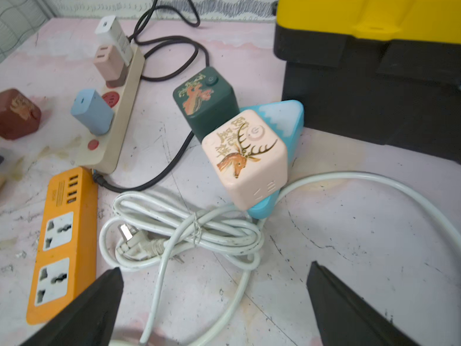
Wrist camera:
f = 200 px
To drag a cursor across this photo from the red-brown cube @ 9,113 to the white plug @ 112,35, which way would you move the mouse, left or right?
Right.

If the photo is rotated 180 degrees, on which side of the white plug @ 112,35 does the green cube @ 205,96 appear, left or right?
Left.

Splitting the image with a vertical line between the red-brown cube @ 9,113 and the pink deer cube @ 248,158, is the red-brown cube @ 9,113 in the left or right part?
Left.

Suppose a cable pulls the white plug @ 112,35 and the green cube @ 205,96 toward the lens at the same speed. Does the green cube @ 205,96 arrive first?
Yes.

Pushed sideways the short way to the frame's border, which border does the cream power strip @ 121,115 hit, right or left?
Left.

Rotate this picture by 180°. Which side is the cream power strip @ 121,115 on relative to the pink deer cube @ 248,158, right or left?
Right.

